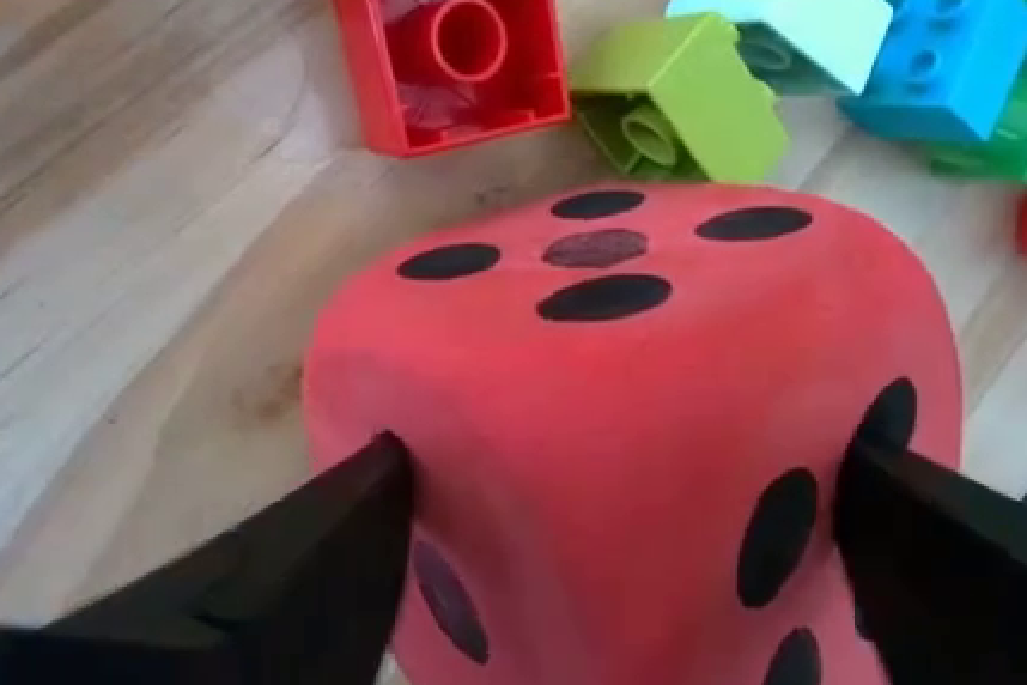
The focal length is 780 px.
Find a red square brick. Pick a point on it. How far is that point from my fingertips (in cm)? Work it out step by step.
Where the fingertips would meet: at (626, 461), depth ~ 11.0 cm
Red square brick: at (456, 37), depth ~ 12.9 cm
Ahead = object depth - fingertip depth = 12.9 - 11.0 = 1.9 cm
Right of the fingertips ~ -2.6 cm
Down from the fingertips ~ -6.7 cm
Total distance = sqrt(ahead**2 + right**2 + down**2) = sqrt(1.9**2 + (-2.6)**2 + (-6.7)**2) = 7.4 cm
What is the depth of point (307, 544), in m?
0.071
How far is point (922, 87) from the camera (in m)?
0.177
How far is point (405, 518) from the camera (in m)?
0.097
